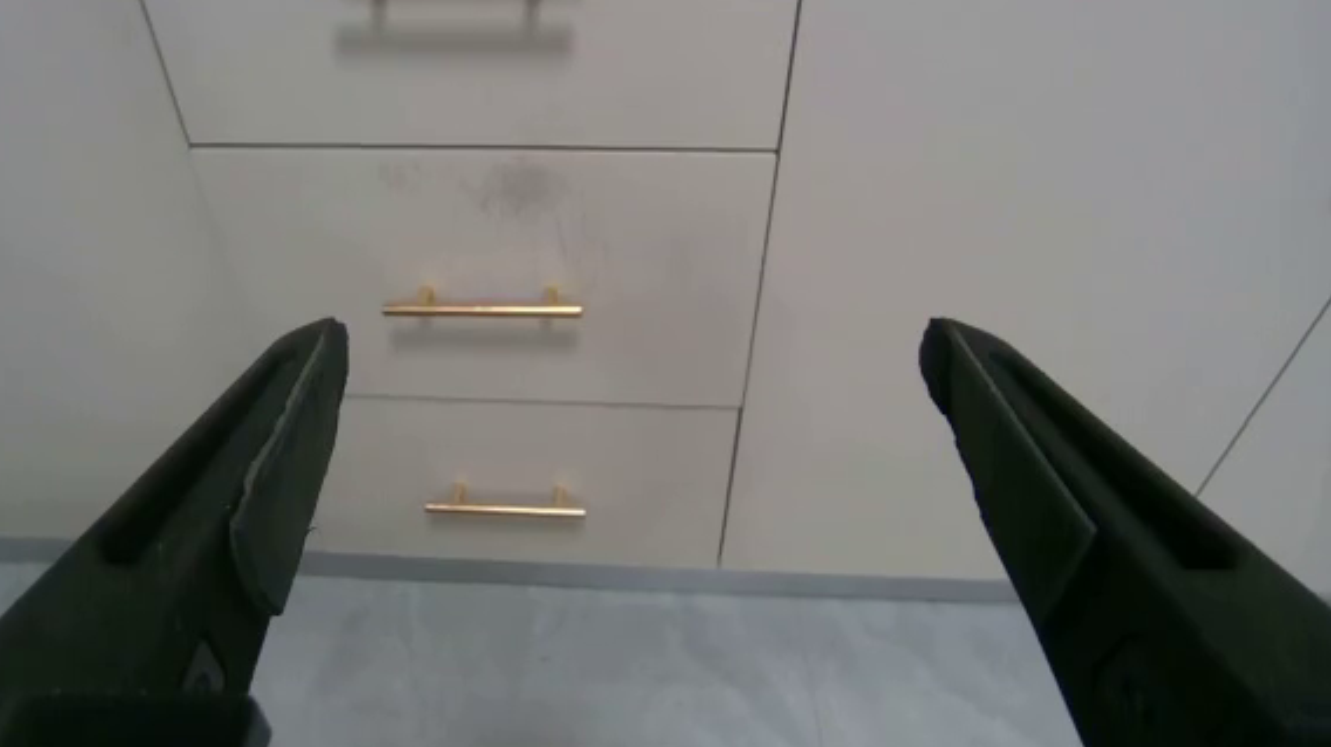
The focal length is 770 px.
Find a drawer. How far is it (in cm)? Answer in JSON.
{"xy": [636, 62], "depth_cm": 48.0}
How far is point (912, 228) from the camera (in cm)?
53.9
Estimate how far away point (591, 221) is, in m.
0.550
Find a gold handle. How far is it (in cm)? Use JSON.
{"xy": [458, 506], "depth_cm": 75.1}
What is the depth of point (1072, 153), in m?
0.497
